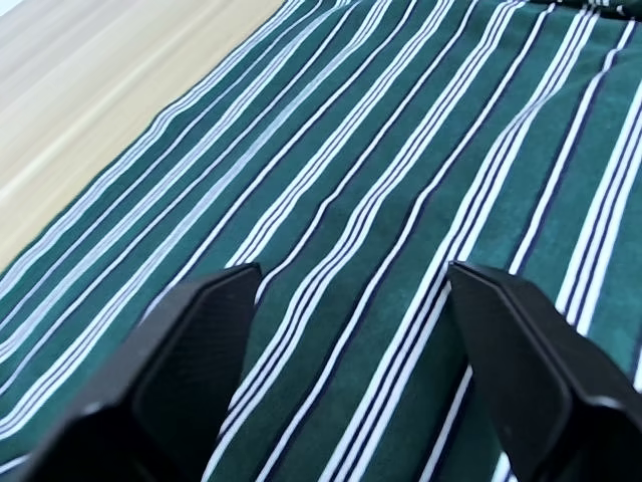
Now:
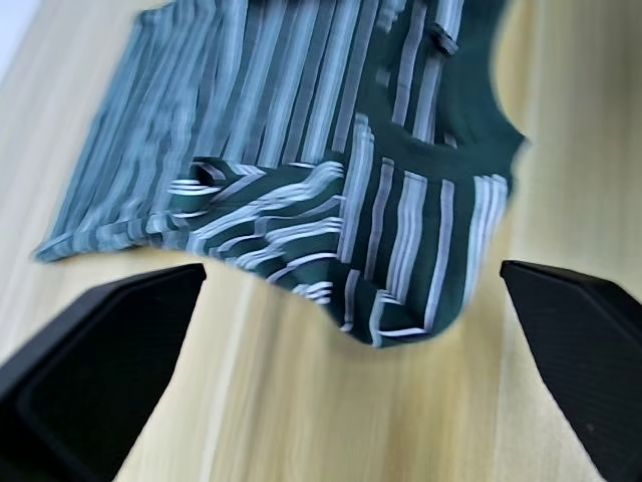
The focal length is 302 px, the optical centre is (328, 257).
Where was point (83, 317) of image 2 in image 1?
on the gripper
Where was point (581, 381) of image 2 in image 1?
on the gripper
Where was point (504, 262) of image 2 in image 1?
on the gripper
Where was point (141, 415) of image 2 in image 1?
on the gripper
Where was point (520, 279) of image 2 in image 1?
on the gripper
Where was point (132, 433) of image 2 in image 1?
on the gripper
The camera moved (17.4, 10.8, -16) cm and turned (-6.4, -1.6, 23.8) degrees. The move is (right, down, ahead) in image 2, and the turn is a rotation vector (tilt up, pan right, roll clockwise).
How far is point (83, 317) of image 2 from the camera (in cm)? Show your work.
In image 1: it moves with the camera, so can't triangulate
Estimated depth ≈ 5.6 cm
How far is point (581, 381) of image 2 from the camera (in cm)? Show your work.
In image 1: it moves with the camera, so can't triangulate
Estimated depth ≈ 6.6 cm
